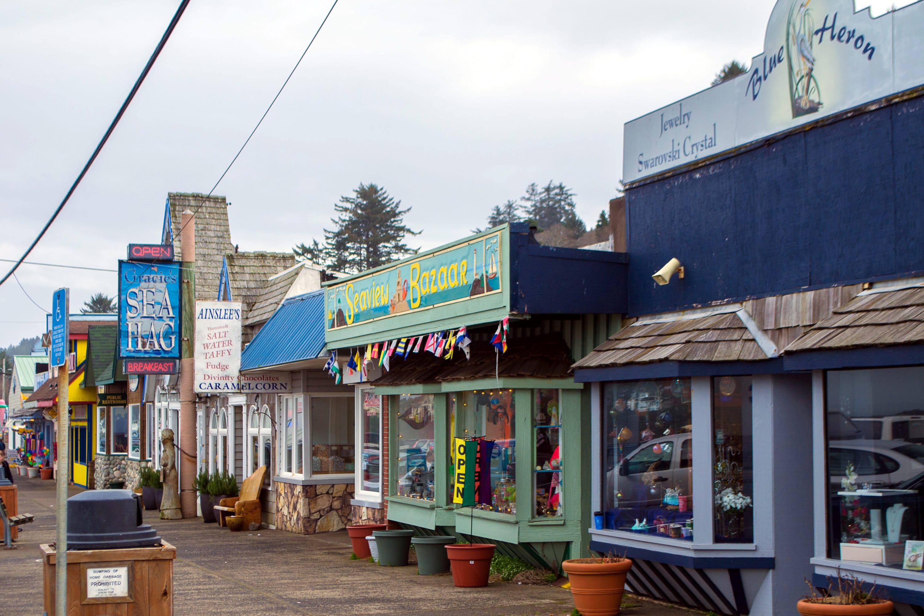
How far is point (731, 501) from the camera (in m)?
8.906
